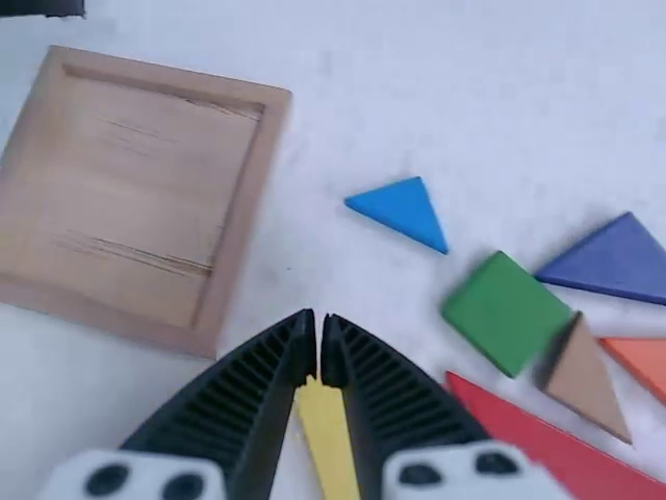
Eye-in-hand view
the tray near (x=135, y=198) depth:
20.8 cm
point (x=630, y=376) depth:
18.0 cm
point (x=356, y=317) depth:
19.2 cm
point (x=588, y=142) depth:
20.4 cm
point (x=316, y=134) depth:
21.2 cm
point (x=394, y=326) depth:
19.1 cm
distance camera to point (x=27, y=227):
21.0 cm
